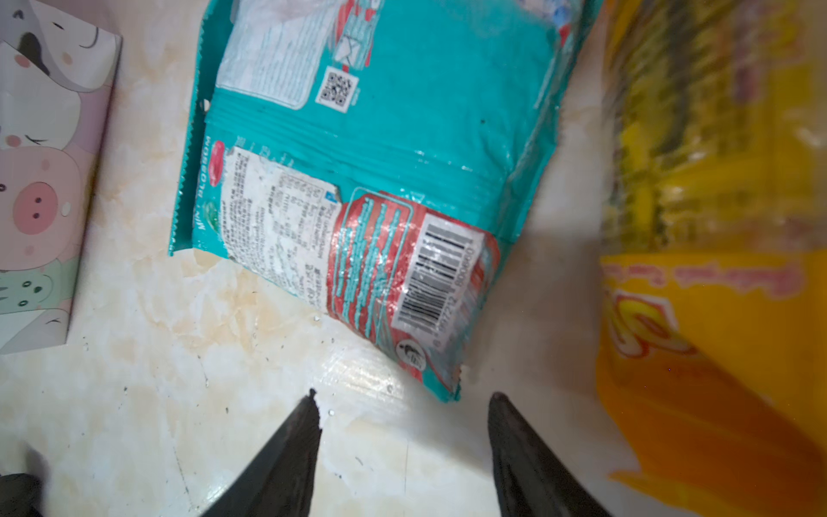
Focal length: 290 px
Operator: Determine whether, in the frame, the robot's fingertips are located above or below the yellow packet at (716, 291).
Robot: below
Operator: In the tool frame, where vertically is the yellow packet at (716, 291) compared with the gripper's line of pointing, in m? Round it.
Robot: up: 0.06
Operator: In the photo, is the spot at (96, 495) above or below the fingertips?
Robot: below
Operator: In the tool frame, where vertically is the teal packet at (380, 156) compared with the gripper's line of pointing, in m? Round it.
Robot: up: 0.07
